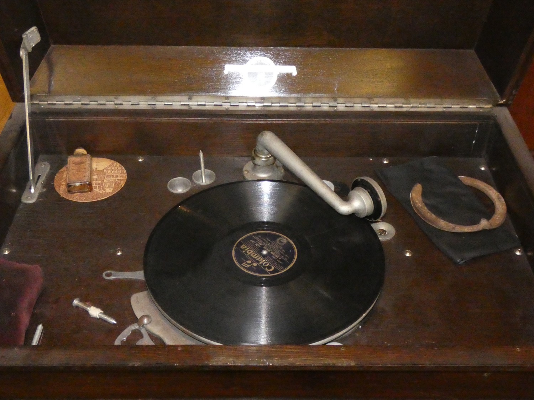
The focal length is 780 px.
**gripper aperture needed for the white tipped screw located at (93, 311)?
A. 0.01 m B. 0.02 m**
A

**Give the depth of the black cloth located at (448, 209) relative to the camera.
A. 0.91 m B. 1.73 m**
A

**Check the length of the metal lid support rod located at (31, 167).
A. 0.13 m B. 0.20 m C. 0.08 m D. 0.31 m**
B

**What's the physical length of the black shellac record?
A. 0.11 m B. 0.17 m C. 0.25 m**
C

